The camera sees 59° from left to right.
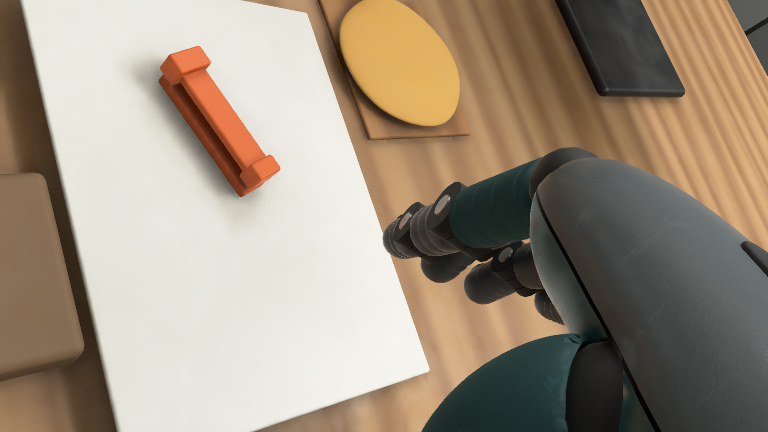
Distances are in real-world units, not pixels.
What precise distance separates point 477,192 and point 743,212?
84.6 centimetres

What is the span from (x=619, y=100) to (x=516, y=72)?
0.18 meters

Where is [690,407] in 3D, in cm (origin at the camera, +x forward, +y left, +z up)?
(7.9, -3.6, -2.3)

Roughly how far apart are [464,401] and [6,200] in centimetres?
30.6

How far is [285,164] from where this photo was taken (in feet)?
1.52

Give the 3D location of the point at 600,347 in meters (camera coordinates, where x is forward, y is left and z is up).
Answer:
(0.098, -0.032, -0.019)

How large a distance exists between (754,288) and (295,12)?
0.49m

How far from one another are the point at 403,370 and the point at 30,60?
0.996 feet

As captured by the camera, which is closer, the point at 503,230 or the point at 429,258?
the point at 503,230

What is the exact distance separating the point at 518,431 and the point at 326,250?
0.37m

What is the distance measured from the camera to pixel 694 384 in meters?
0.08

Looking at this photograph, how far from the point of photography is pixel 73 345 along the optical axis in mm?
325

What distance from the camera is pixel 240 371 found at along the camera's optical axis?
1.246ft

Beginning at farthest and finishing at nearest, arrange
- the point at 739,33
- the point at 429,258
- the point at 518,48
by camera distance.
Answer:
1. the point at 739,33
2. the point at 518,48
3. the point at 429,258

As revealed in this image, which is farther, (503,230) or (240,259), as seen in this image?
(240,259)

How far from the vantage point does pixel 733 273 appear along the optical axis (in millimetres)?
95

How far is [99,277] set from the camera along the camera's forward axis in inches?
13.75

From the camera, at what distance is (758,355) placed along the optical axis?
0.263 ft

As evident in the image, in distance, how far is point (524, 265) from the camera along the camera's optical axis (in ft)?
0.69

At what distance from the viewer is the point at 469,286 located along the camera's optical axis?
229mm

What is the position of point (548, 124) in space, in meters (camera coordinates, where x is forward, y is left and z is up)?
(0.696, -0.170, 0.094)

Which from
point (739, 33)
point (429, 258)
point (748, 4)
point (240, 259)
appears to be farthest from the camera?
point (748, 4)
